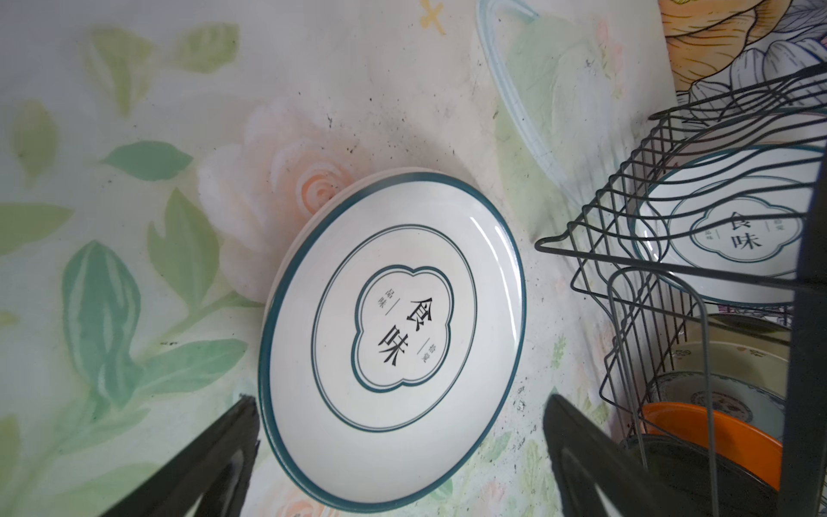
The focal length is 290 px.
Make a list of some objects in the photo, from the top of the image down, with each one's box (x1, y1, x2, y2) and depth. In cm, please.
1. white plate: [259, 172, 525, 512]; 16.9 cm
2. black bowl: [621, 434, 777, 517]; 31.4 cm

